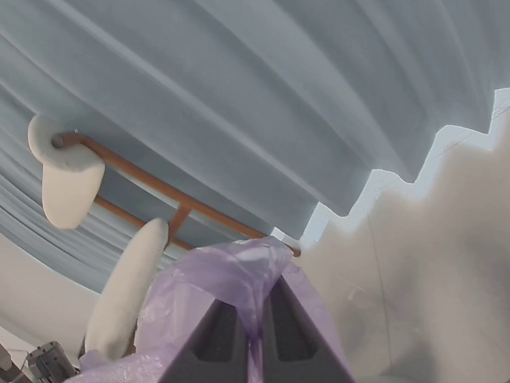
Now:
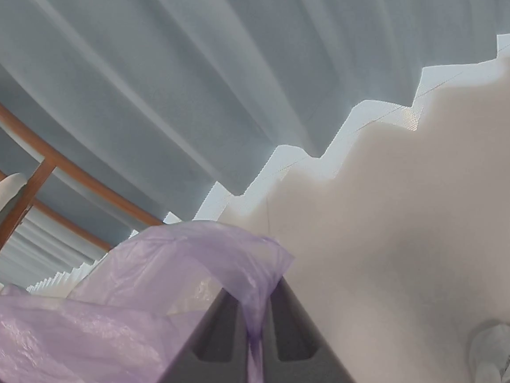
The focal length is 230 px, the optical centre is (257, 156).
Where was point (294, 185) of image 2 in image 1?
[390, 204]
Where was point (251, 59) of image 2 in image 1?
[360, 115]
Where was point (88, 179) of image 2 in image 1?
[217, 214]
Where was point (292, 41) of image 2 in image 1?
[389, 92]
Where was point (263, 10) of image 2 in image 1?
[367, 73]
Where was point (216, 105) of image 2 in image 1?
[324, 145]
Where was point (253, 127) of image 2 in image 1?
[353, 157]
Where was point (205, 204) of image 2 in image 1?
[310, 223]
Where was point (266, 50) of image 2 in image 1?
[373, 108]
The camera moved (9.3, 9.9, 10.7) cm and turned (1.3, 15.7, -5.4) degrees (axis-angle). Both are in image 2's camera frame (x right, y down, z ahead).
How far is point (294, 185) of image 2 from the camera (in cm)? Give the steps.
In image 1: (390, 204)
Lens distortion: too large to triangulate
Depth by eye: about 51.7 cm
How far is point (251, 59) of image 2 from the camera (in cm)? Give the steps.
In image 1: (360, 115)
Lens distortion: too large to triangulate
Depth by eye: about 34.8 cm
